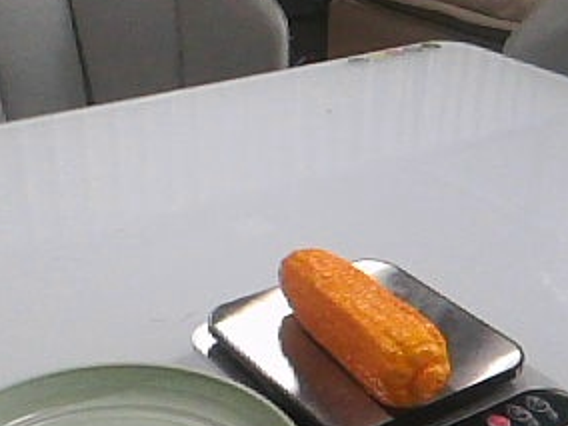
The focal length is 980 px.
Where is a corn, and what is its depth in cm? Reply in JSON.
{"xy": [387, 343], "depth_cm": 47.9}
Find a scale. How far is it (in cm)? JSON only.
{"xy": [503, 423], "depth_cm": 50.4}
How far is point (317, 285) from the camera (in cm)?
52.7
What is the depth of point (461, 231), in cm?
75.5
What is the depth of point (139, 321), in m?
0.628
